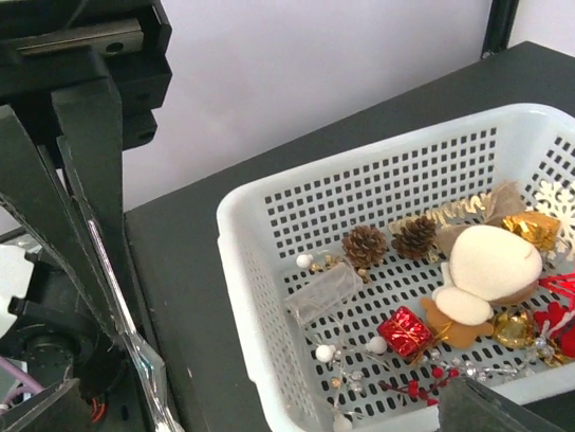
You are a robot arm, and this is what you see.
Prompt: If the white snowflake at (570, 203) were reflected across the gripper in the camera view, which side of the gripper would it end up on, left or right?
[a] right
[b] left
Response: b

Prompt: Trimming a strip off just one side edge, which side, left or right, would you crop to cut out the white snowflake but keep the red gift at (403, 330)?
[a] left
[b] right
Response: b

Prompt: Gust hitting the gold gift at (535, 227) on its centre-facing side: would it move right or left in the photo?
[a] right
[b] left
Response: a

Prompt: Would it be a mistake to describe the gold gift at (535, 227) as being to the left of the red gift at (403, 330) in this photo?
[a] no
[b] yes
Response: b

